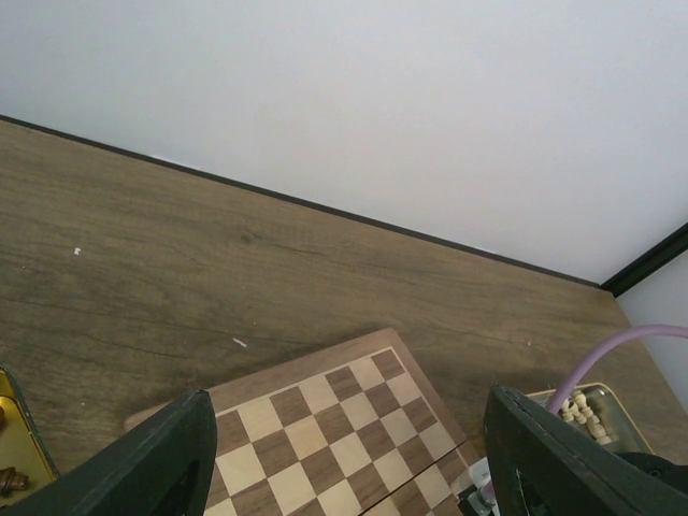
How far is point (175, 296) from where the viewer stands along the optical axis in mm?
425

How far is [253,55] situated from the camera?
0.48 meters

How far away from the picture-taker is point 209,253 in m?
0.48

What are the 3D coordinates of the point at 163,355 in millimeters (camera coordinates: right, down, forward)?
(-168, 85, 381)

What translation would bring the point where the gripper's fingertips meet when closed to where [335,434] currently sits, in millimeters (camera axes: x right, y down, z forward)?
(-12, 120, 279)

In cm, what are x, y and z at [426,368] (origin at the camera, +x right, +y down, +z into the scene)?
(9.3, 12.8, 50.5)

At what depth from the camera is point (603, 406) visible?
54.2 cm

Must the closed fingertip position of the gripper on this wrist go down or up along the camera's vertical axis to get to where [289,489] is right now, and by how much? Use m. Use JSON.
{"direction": "down", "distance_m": 0.144}

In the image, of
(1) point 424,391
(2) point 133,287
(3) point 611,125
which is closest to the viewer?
(2) point 133,287

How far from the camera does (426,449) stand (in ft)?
1.32

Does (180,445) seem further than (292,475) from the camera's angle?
No

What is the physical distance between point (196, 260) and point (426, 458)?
1.028 ft

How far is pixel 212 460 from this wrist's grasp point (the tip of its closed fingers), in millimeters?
33

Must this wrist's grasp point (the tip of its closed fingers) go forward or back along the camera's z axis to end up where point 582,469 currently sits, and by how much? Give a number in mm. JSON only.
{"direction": "back", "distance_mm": 36}

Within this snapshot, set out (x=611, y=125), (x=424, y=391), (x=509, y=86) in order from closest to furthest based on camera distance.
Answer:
(x=424, y=391)
(x=509, y=86)
(x=611, y=125)

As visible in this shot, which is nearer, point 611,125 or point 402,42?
point 402,42

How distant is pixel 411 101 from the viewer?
0.54 meters

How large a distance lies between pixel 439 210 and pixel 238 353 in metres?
0.41

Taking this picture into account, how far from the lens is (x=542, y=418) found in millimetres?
74

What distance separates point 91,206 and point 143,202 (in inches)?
2.11

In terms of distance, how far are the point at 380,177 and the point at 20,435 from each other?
19.67 inches

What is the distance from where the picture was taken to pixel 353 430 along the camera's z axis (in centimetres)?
38.4

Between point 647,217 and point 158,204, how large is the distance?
0.80 m

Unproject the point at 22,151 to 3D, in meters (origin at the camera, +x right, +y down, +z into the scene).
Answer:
(-0.360, -0.122, 0.460)

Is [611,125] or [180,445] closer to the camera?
[180,445]

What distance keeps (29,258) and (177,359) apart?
16.7 centimetres

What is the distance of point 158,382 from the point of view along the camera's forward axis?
1.193 feet
